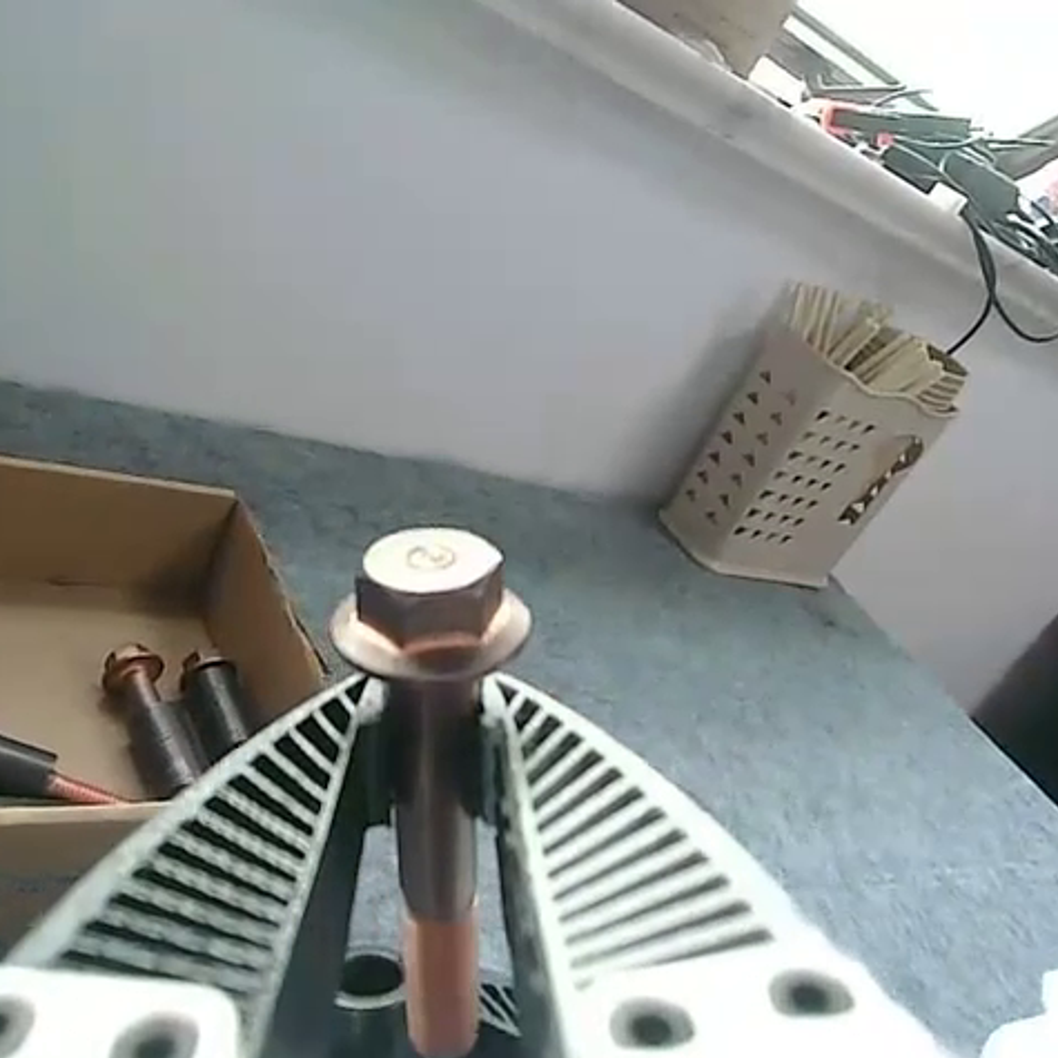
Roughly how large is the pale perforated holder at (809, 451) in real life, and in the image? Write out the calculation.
True span: about 15.2 cm
Edges: (738, 573), (856, 382)
Span in the image = sqrt((856 - 738)^2 + (573 - 382)^2) = 225 px
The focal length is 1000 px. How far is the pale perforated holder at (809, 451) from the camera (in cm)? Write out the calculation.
Distance from the camera = focal length * true span / span in the image = 1000 * 15.2 / 225 = 67.6 cm
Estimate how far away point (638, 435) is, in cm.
67.4
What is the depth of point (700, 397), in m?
0.674
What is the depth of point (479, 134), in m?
0.492
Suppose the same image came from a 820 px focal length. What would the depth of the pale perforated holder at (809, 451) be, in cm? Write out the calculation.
Distance from the camera = focal length * true span / span in the image = 820 * 15.2 / 225 = 55.4 cm
